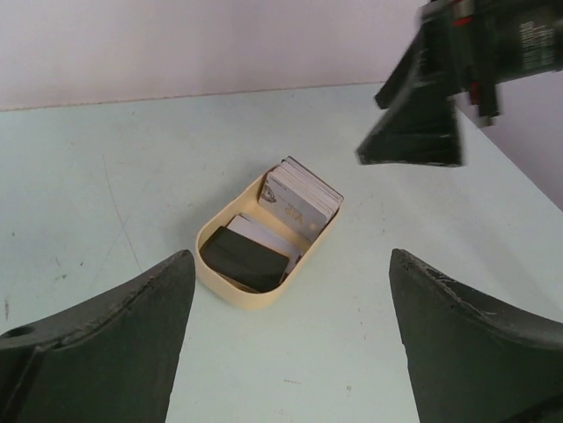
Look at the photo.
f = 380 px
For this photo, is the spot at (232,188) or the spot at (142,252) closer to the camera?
The spot at (142,252) is nearer the lens.
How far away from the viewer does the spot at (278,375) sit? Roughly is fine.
36 centimetres or so.
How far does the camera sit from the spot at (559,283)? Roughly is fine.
52 centimetres, roughly.
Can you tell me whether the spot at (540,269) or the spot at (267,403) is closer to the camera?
That's the spot at (267,403).
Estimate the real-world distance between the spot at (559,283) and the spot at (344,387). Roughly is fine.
roughly 37 centimetres
